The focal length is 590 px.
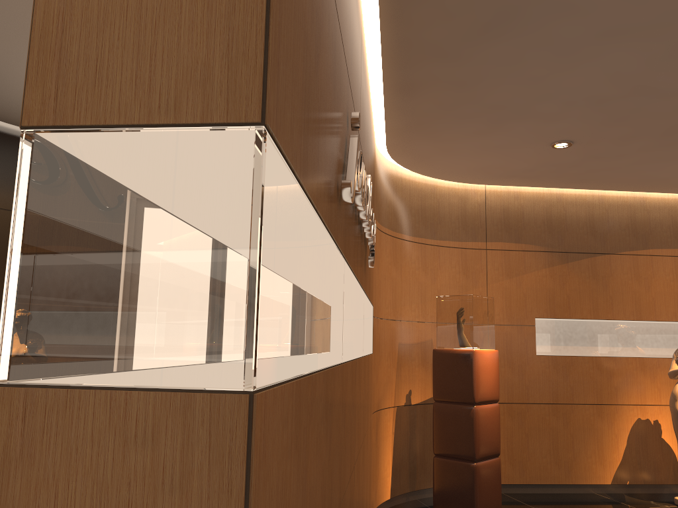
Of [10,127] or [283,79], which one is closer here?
[283,79]

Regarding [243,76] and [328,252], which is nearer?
[243,76]

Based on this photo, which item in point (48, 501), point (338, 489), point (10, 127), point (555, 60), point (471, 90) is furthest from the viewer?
point (10, 127)

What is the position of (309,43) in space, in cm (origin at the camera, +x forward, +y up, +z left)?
(133, 48, 7)

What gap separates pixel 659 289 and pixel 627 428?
160cm

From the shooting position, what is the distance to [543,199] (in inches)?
263

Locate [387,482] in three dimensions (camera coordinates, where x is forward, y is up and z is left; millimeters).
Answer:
(5454, -2125, -452)

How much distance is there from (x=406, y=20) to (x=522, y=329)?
4.14 metres

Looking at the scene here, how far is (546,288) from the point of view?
652cm

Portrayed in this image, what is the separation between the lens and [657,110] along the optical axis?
4410 mm

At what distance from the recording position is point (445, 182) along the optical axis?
6519 millimetres

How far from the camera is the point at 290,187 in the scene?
1.14 meters

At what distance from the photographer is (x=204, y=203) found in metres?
0.90

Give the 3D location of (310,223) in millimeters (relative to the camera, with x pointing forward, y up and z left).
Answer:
(1391, 73, 68)

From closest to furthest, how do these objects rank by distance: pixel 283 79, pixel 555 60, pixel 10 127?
pixel 283 79
pixel 555 60
pixel 10 127

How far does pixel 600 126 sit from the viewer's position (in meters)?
4.76

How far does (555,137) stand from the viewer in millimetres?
5035

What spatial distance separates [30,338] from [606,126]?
4.82m

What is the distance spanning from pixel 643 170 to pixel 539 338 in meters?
2.04

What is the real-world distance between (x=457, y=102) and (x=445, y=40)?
0.93 meters

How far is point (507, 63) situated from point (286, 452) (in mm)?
3298

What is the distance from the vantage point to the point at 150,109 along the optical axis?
3.03 ft

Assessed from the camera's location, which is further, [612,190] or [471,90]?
[612,190]
